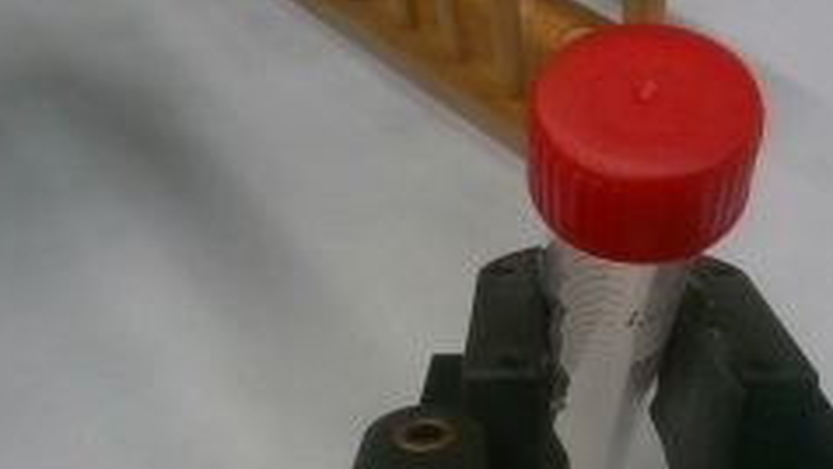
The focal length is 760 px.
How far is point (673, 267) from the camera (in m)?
0.074
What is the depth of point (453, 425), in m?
0.072
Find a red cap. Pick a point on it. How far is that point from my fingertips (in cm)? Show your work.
Where the fingertips would meet: pixel (590, 319), depth ≈ 11.2 cm
Red cap: pixel (642, 99), depth ≈ 6.0 cm
Ahead = object depth − fingertip depth = 6.0 − 11.2 = -5.2 cm
Right of the fingertips ≈ 0.0 cm
Down from the fingertips ≈ -2.0 cm
Total distance = √(ahead² + right² + down²) = √((-5.2)² + 0.0² + (-2.0)²) = 5.6 cm
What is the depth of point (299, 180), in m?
0.278
